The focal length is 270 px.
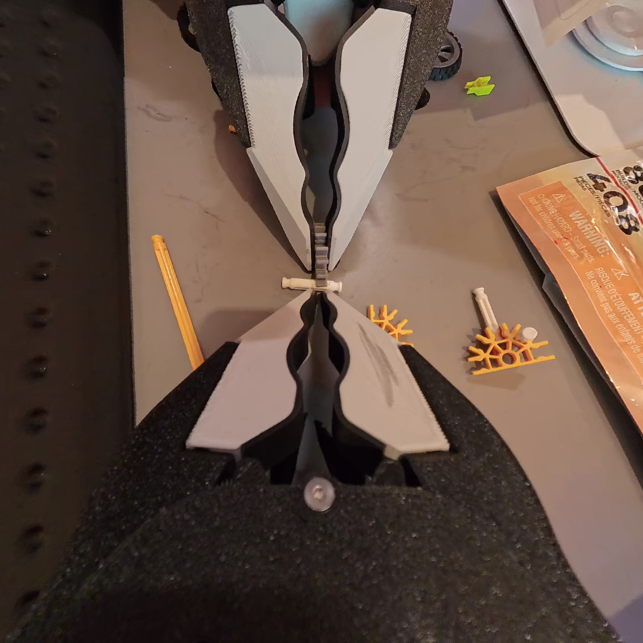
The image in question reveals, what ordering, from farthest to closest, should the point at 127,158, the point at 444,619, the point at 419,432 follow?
the point at 127,158, the point at 419,432, the point at 444,619

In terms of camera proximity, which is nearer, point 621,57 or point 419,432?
point 419,432

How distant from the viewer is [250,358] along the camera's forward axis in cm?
8.9

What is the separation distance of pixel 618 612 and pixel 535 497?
6.68 inches

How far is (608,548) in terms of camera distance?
0.460 ft

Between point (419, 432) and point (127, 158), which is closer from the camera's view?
point (419, 432)

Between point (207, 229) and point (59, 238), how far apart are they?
6.6 cm

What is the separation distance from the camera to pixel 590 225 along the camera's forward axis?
167mm

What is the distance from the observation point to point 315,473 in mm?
134

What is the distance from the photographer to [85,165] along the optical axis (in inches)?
5.46

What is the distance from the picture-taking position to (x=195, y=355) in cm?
13.6

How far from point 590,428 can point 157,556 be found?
21.1 cm

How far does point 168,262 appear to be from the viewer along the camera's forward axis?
14.6cm

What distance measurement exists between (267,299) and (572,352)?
0.185m

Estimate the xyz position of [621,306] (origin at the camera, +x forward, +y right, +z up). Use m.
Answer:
(0.154, 0.171, 0.009)

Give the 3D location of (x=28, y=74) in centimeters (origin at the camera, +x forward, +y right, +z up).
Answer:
(14.3, -15.5, 13.1)

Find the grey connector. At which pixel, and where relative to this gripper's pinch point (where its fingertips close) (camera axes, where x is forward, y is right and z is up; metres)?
(320, 250), offset (-0.012, -0.001, 0.022)

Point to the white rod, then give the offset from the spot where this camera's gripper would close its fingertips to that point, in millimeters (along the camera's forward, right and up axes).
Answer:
(295, 283), offset (-1, -15, 6)

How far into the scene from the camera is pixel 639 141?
0.662 feet
